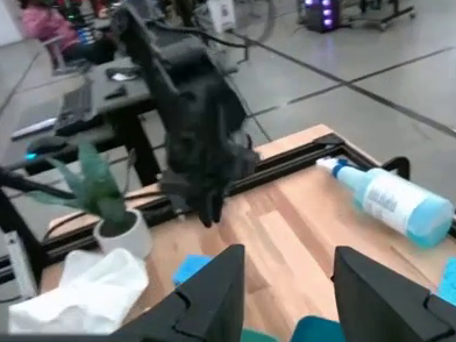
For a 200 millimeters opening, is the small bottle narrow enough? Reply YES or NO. YES
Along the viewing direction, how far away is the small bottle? roughly 611 millimeters
